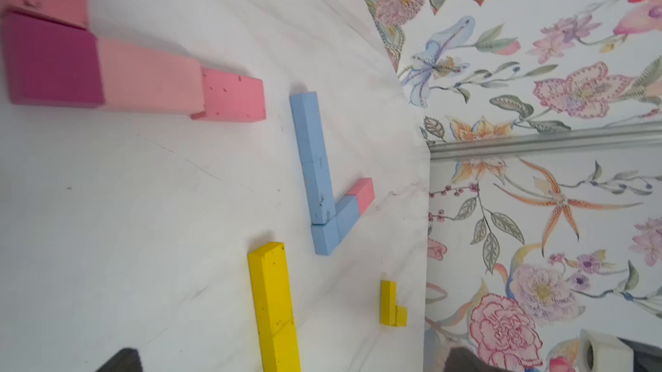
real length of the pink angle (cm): 5.6
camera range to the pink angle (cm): 15.1
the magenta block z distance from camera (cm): 12.8
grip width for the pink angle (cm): 3.1
